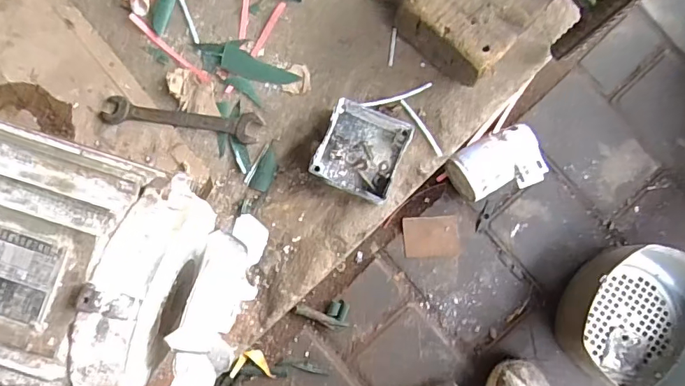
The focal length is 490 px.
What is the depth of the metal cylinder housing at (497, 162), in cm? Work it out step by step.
Opposite edges: (449, 180), (539, 146)
Actual size across the line of sight ≈ 12.1 cm
Size in the image = √((539 - 449)² + (180 - 146)²) = 96 px
Distance = focal length × actual size / size in the image = 490 × 12.1 / 96 = 61.8 cm
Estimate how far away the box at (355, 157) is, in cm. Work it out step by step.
Opposite edges: (378, 111), (343, 191)
Actual size across the line of sight ≈ 7.9 cm
Size in the image = √((378 - 343)² + (191 - 111)²) = 87 px
Distance = focal length × actual size / size in the image = 490 × 7.9 / 87 = 44.5 cm
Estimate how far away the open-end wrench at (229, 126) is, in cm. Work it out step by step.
Opposite edges: (100, 112), (258, 133)
Actual size across the line of sight ≈ 14.6 cm
Size in the image = √((258 - 100)² + (133 - 112)²) = 159 px
Distance = focal length × actual size / size in the image = 490 × 14.6 / 159 = 45.0 cm
